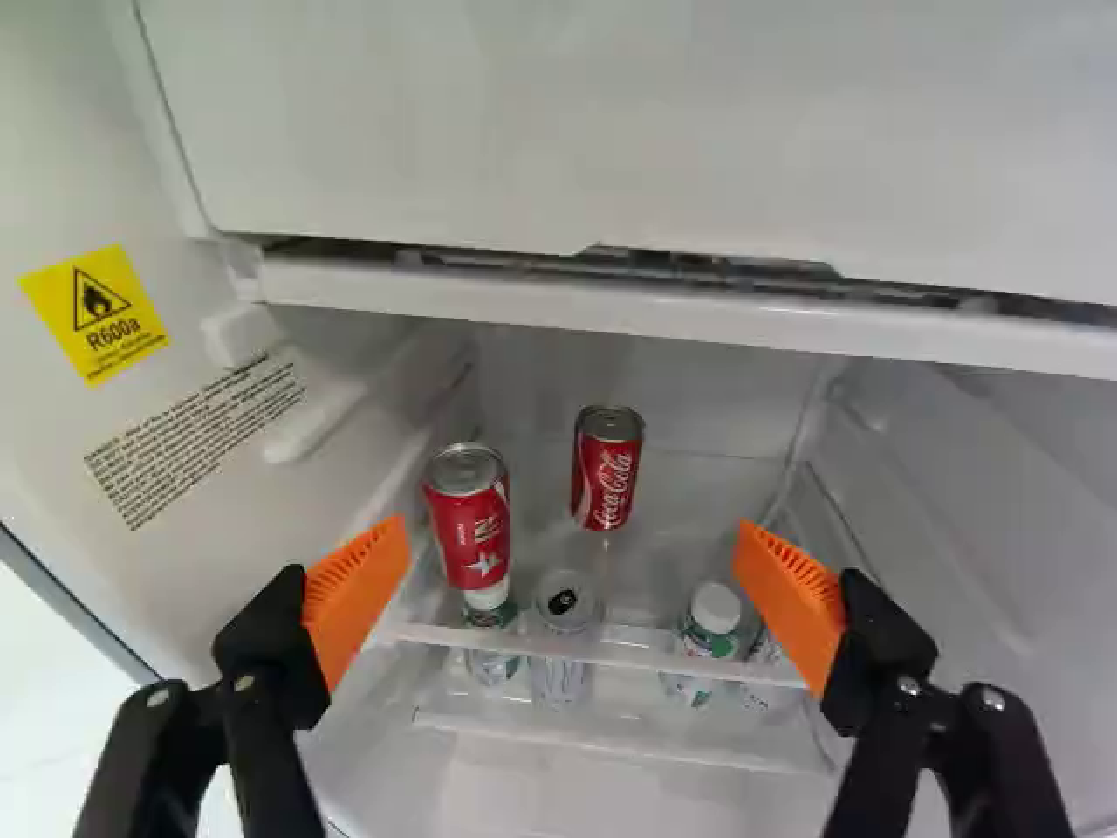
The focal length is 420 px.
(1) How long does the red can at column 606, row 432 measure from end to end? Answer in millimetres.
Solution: Best guess, 111 millimetres.
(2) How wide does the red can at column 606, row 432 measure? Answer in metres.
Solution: Around 0.053 metres, I'd say.
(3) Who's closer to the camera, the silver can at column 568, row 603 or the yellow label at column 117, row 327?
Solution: Closer: the yellow label
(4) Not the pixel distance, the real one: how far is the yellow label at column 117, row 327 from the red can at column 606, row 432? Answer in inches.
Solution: 10.5 inches or so.
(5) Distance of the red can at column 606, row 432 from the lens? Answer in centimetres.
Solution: 33.0 centimetres, roughly.
